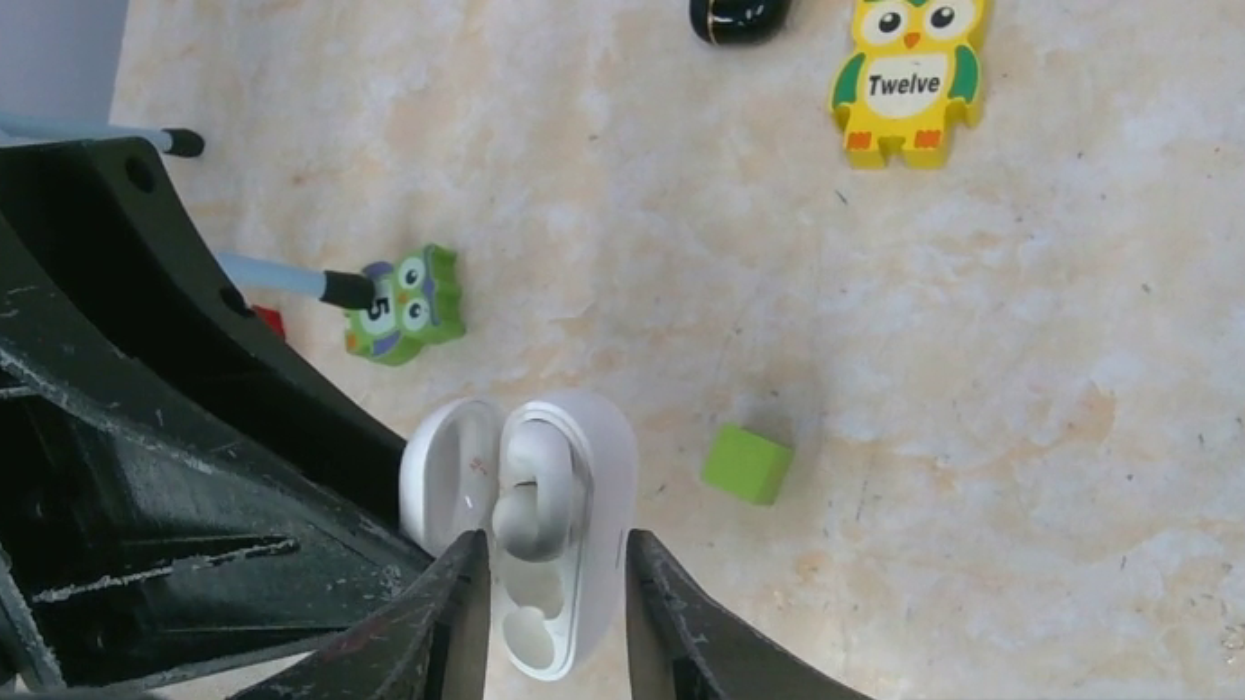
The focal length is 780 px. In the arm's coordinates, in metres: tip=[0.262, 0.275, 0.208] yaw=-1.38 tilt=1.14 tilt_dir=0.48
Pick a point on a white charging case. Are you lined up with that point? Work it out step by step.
White charging case: pixel (554, 596)
Spot straight below the gripper: (579, 547)
Offset right in the image ≈ -0.008 m
Offset up in the image ≈ -0.010 m
Image right, in the arm's axes = (cos(yaw), sin(yaw)) = (cos(-1.38), sin(-1.38)) = (0.190, -0.982)
Image up, in the arm's axes = (-sin(yaw), cos(yaw)) = (0.982, 0.190)
Move = offset right · image right + offset up · image up = -0.008 · (0.190, -0.982) + (-0.010) · (0.982, 0.190) = (-0.011, 0.006) m
New position = tip + move = (0.262, 0.275) + (-0.011, 0.006) = (0.251, 0.281) m
Distance to move = √((-0.011)² + 0.006²) = 0.013 m
Lined up (within 0.02 m)? 0.013 < 0.02, so yes
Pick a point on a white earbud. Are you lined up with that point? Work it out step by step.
White earbud: pixel (533, 509)
Spot straight below the gripper: (579, 547)
Offset right in the image ≈ -0.007 m
Offset up in the image ≈ 0.007 m
Image right, in the arm's axes = (cos(yaw), sin(yaw)) = (cos(-1.38), sin(-1.38)) = (0.190, -0.982)
Image up, in the arm's axes = (-sin(yaw), cos(yaw)) = (0.982, 0.190)
Move = offset right · image right + offset up · image up = -0.007 · (0.190, -0.982) + 0.007 · (0.982, 0.190) = (0.006, 0.008) m
New position = tip + move = (0.262, 0.275) + (0.006, 0.008) = (0.268, 0.283) m
Distance to move = √(0.006² + 0.008²) = 0.010 m
Lined up (within 0.02 m)? 0.010 < 0.02, so yes
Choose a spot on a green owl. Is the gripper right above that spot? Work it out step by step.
Green owl: pixel (412, 320)
Spot straight below the gripper: (579, 547)
Offset right in the image ≈ -0.193 m
Offset up in the image ≈ 0.129 m
Image right, in the arm's axes = (cos(yaw), sin(yaw)) = (cos(-1.38), sin(-1.38)) = (0.190, -0.982)
Image up, in the arm's axes = (-sin(yaw), cos(yaw)) = (0.982, 0.190)
Move = offset right · image right + offset up · image up = -0.193 · (0.190, -0.982) + 0.129 · (0.982, 0.190) = (0.090, 0.214) m
New position = tip + move = (0.262, 0.275) + (0.090, 0.214) = (0.352, 0.489) m
Distance to move = √(0.090² + 0.214²) = 0.232 m
Lined up (within 0.02 m)? 0.232 ≥ 0.02, so no
